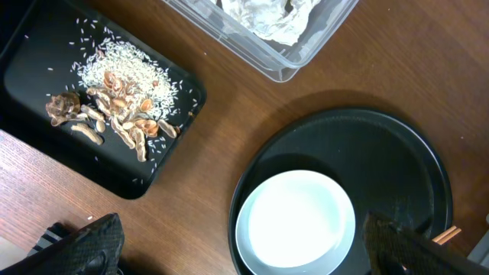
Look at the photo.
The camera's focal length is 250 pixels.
**distance from camera to the black tray located at (x=38, y=50)? [mm] Just the number.**
328

**What would it take, sideways and vertically, for the arm to point at the black tray located at (x=38, y=50)? [mm]**
276 left and 34 up

